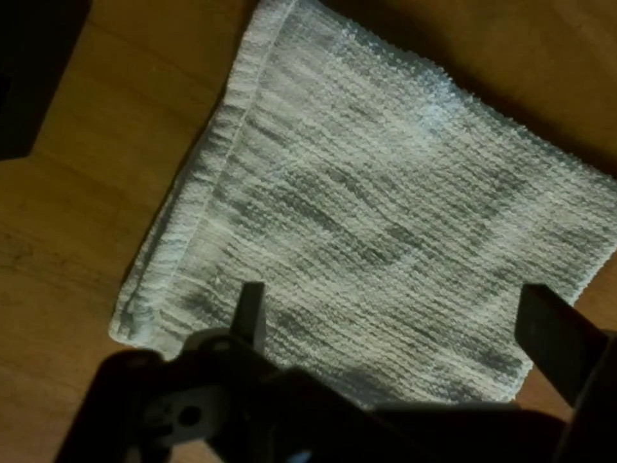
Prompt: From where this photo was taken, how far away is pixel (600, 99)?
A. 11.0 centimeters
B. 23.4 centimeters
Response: B

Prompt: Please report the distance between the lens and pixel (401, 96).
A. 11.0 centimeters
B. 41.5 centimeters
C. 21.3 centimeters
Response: C

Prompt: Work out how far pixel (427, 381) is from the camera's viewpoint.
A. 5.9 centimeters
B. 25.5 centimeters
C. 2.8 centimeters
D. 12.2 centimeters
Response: B

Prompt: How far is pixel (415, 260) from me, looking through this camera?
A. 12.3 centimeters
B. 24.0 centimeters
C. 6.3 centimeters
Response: B

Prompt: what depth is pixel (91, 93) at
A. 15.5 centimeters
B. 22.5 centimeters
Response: B

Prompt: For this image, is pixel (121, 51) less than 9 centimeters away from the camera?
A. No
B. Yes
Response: A

